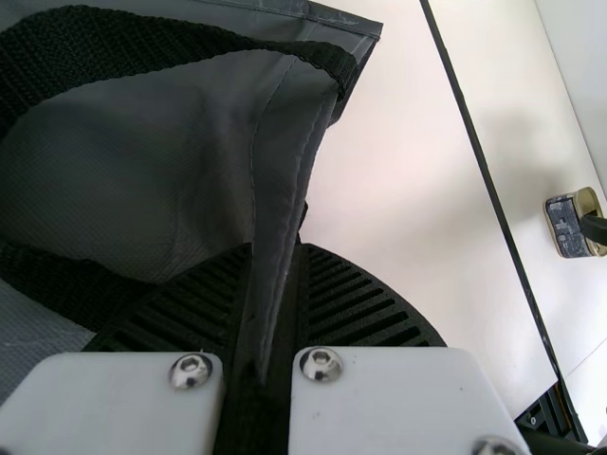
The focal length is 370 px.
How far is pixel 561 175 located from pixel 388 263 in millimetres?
409

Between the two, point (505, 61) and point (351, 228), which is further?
point (505, 61)

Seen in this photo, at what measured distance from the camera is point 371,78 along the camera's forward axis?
433 millimetres

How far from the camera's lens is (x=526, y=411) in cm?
46.1

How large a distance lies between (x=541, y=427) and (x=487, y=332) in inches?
6.07

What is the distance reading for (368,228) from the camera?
387 millimetres

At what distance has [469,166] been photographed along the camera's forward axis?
1.595 ft

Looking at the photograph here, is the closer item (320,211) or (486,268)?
(320,211)

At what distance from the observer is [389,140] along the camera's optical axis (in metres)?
0.424

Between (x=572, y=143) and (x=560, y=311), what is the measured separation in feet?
0.986

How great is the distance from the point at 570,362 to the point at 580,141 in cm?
38.3

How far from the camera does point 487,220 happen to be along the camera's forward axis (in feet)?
1.582

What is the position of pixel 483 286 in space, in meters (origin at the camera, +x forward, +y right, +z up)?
(0.455, 0.223, -0.081)

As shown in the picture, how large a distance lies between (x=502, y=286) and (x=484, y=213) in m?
0.096

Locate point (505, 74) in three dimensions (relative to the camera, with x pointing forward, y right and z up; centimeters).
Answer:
(57.2, 31.5, 23.0)

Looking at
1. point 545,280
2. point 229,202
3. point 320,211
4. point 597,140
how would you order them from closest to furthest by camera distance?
point 229,202
point 320,211
point 545,280
point 597,140

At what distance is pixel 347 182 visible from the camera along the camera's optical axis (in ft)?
1.267

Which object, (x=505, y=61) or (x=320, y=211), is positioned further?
(x=505, y=61)

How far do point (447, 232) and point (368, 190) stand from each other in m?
0.121

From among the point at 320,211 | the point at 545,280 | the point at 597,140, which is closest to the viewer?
the point at 320,211

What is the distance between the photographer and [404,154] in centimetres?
43.2

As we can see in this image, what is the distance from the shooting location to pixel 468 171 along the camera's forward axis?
483 millimetres

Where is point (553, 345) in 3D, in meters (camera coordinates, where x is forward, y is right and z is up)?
(0.506, 0.346, -0.171)
